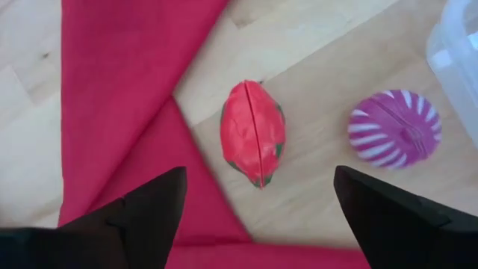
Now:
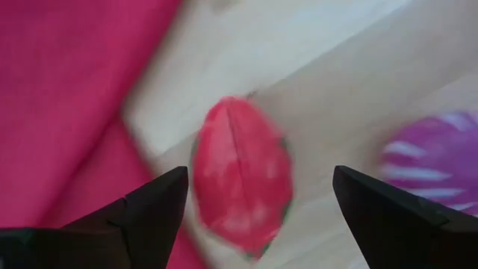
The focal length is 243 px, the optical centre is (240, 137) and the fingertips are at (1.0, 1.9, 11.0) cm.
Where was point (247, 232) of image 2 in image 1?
[255, 162]
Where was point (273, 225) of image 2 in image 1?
[274, 158]
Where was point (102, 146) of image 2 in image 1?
[161, 115]
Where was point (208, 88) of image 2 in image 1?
[231, 78]
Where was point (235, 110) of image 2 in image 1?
[250, 88]
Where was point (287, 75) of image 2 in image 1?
[285, 68]
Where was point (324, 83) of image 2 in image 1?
[311, 74]
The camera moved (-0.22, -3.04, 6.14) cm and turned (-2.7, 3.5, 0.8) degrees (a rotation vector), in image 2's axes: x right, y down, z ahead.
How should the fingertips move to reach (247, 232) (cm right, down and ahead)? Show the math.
Match in image 1: (255, 162)
Lens distortion: small
Corrected for the turn = (255, 162) rotated by (2.7, -3.5, -0.8) degrees = (240, 150)
Disparity in y = 150 − 232 = -82 px
Pixels from centre = 150 − 137 = 13 px
Depth = (focal length × move down − pixels from centre × move ahead) ÷ disparity = (243 × (-3.04) − 13 × 6.14) ÷ (-82) = (-738.72 − 79.82) ÷ (-82) = -818.54 ÷ (-82) = 10.0 cm
Right of the camera = (x − centre x) × depth ÷ focal length = (247 − 240) × 10.0 ÷ 243 = 0.3 cm
Down from the camera = (y − centre y) × depth ÷ focal length = (232 − 137) × 10.0 ÷ 243 = 3.9 cm
From the fingertips = (right, down, depth) − fingertips = (0.3, 3.9, 10.0) − (1.0, 1.9, 11.0) = (-0.7, 2.0, -1.0) cm
Between the fingers? maybe
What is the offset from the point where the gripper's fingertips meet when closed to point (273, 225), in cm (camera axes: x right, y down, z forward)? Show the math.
Match in image 1: (274, 158)
Lens distortion: small
Corrected for the turn = (274, 158) rotated by (2.7, -3.5, -0.8) degrees = (259, 146)
Disparity in y = 146 − 225 = -79 px
Pixels from centre = 146 − 137 = 9 px
Depth = (focal length × move down − pixels from centre × move ahead) ÷ disparity = (243 × (-3.04) − 9 × 6.14) ÷ (-79) = (-738.72 − 55.26) ÷ (-79) = -793.98 ÷ (-79) = 10.1 cm
Right of the camera = (x − centre x) × depth ÷ focal length = (273 − 240) × 10.1 ÷ 243 = 1.4 cm
Down from the camera = (y − centre y) × depth ÷ focal length = (225 − 137) × 10.1 ÷ 243 = 3.7 cm
From the fingertips = (right, down, depth) − fingertips = (1.4, 3.7, 10.1) − (1.0, 1.9, 11.0) = (0.4, 1.8, -0.9) cm
Between the fingers? maybe
